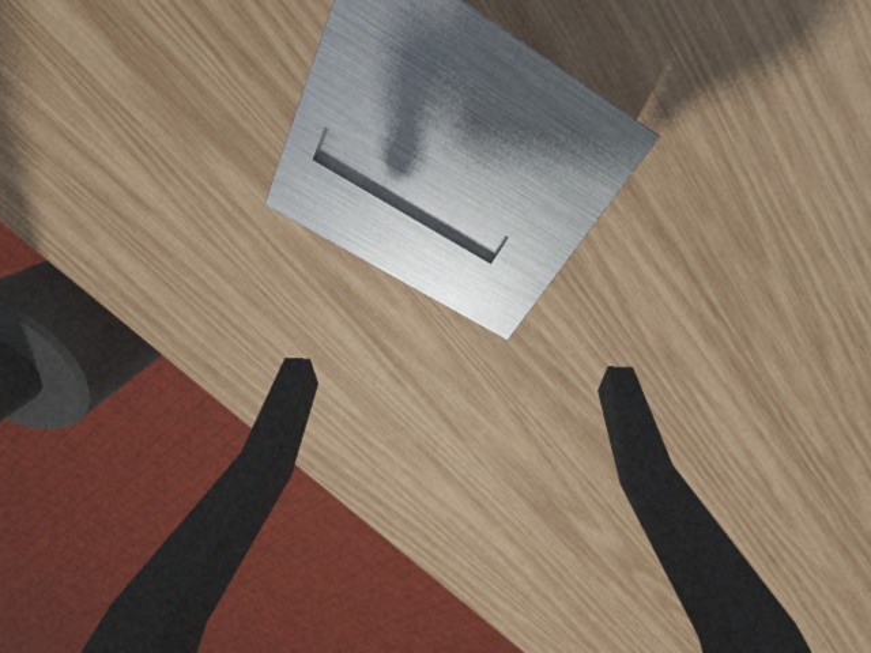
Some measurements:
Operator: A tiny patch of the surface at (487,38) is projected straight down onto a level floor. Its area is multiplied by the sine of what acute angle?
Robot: 90 degrees
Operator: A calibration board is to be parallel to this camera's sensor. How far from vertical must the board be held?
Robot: 60 degrees
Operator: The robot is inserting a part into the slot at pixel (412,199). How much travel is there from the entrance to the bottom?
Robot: 0.005m
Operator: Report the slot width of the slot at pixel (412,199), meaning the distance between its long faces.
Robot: 0.013m
